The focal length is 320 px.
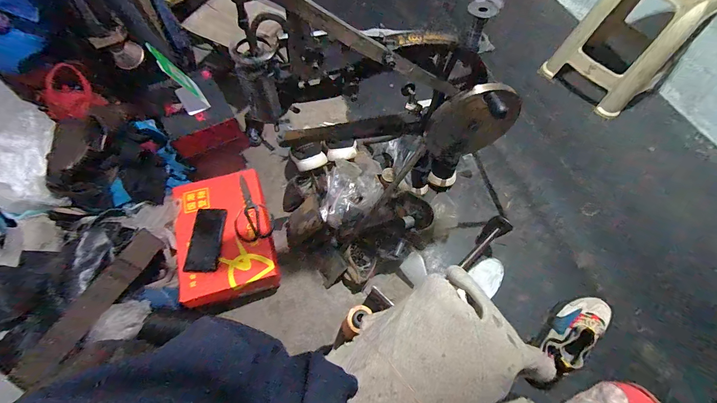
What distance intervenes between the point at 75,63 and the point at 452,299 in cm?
103.6

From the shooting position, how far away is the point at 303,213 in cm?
81.1

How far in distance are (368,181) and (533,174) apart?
61.1 centimetres

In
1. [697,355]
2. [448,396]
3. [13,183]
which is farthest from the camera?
[697,355]

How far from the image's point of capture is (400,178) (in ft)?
2.976

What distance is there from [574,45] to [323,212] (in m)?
1.058

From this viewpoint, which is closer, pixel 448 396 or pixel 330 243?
pixel 448 396

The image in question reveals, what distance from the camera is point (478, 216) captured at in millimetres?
980

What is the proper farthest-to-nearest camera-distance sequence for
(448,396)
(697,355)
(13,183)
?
(697,355), (13,183), (448,396)

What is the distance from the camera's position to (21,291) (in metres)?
0.590

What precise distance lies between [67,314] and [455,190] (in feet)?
3.182

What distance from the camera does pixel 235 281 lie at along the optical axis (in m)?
0.699

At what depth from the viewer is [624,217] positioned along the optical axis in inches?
39.98

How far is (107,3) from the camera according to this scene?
2.252 ft

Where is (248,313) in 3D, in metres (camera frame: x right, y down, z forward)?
(-0.264, 0.268, 0.764)

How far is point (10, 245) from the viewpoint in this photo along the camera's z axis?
61.0 cm

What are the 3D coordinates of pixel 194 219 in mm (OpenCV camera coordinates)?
(-388, 43, 754)

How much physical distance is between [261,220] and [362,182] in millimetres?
278

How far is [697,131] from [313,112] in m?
1.319

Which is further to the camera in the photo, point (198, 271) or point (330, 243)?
point (330, 243)

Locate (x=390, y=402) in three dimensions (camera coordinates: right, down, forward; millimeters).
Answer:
(38, 236, 375)

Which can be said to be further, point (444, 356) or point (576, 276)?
point (576, 276)

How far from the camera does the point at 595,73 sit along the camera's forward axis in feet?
3.641
